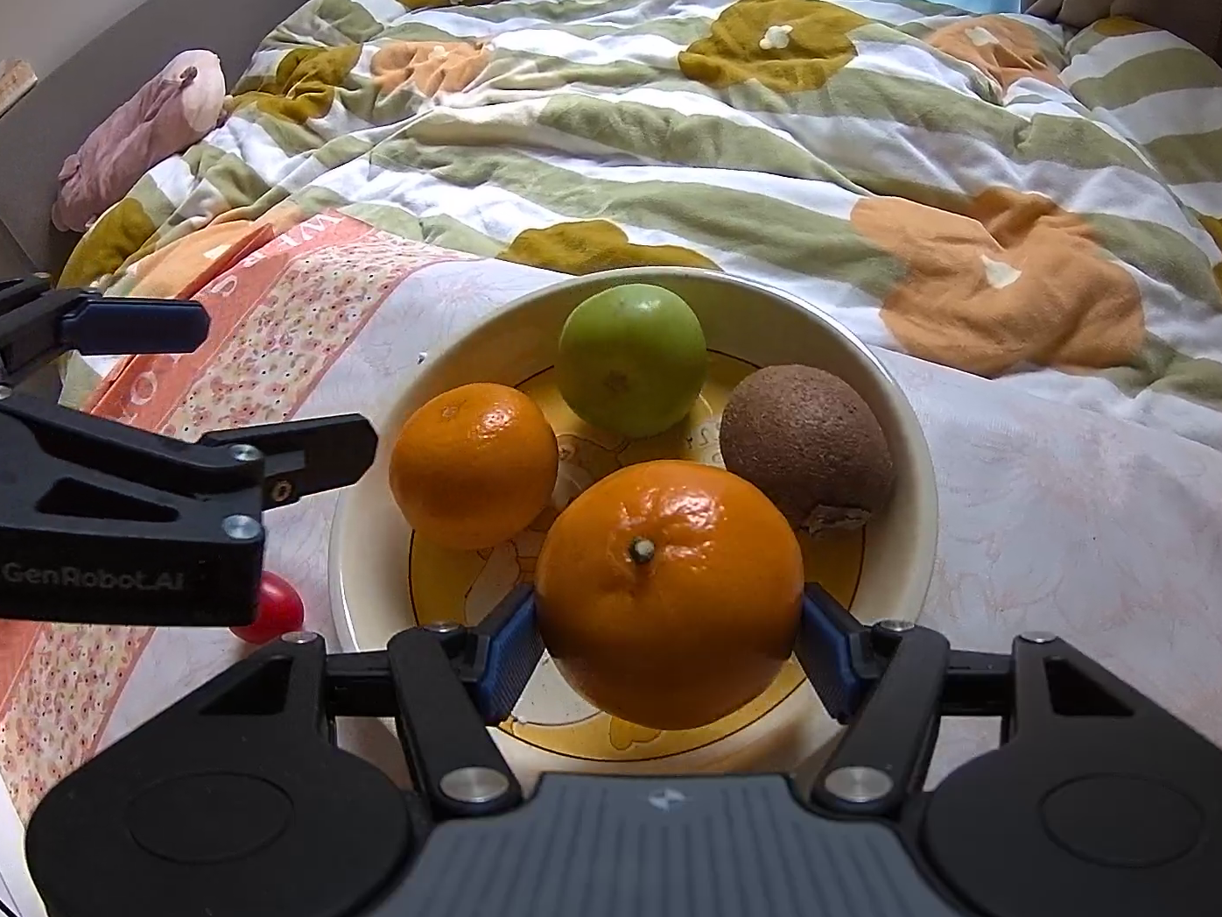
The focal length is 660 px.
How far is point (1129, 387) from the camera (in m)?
0.43
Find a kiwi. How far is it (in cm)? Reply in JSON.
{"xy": [797, 433], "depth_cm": 19.1}
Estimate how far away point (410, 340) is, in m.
0.31
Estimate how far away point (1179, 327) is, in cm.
44.0
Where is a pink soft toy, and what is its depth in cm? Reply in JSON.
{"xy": [174, 109], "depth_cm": 77.0}
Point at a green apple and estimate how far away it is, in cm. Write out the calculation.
Pixel: (632, 350)
Opposite edges: (608, 429), (656, 286)
Apparent size = sqrt((656 - 608)^2 + (429 - 286)^2) = 151 px
Real size ≈ 5.3 cm
Depth = focal length * real size / apparent size = 660 * 5.3 / 151 = 23.2 cm
